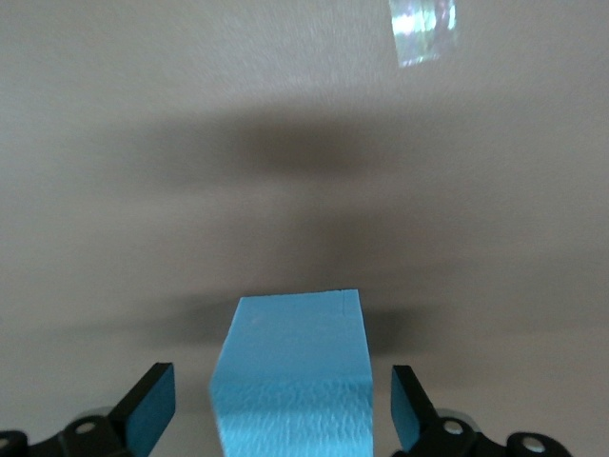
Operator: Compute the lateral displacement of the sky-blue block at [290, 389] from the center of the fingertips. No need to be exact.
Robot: right 5 mm
